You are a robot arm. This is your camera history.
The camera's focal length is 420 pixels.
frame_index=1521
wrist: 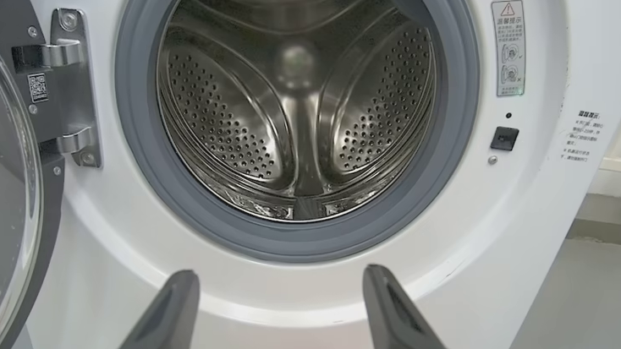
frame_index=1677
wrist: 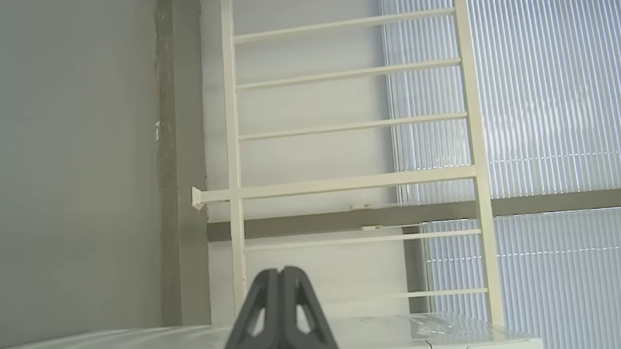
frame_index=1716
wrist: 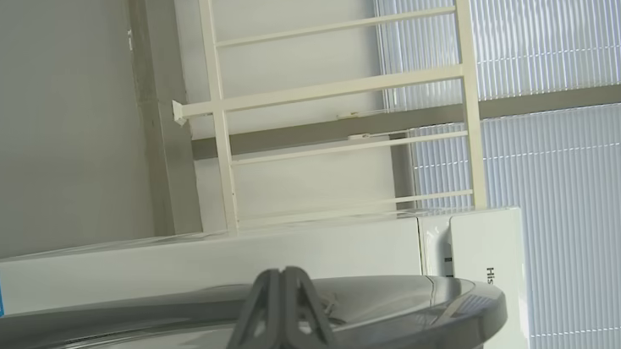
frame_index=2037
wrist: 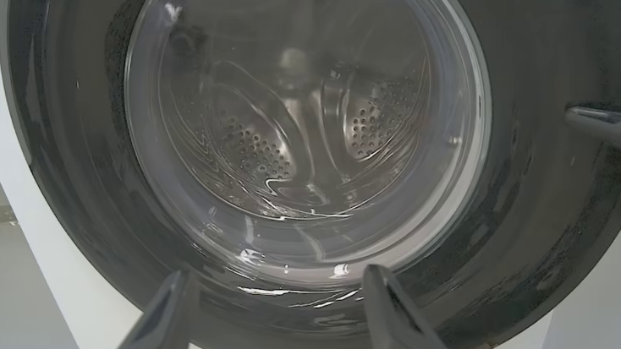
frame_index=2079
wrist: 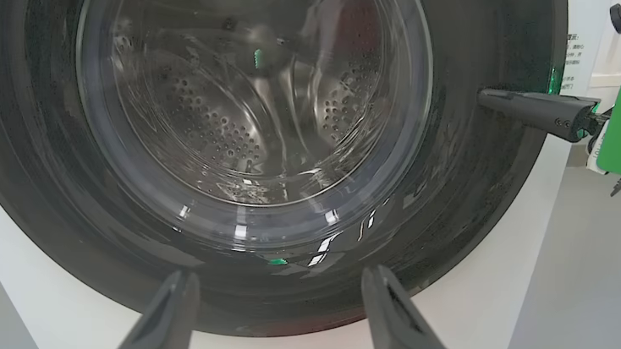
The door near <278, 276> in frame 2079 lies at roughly 39.3 cm from the camera.
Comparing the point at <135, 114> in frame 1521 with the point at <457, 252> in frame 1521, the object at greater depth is the point at <457, 252> in frame 1521.
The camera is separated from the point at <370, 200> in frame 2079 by 39.3 cm.
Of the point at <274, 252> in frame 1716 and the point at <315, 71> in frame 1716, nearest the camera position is the point at <274, 252> in frame 1716.
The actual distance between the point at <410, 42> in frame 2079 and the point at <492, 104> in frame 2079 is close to 7.9 cm.
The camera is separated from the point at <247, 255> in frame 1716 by 46.5 cm.
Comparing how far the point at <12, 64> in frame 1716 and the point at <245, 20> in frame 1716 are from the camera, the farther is the point at <245, 20> in frame 1716.
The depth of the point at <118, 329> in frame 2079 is 43.5 cm.
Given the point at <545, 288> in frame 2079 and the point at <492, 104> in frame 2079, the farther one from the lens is the point at <545, 288> in frame 2079.
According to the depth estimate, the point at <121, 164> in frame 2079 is 36.4 cm from the camera.
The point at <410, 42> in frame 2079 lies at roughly 33.5 cm from the camera.
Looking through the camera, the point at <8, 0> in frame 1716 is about 72.3 cm away.
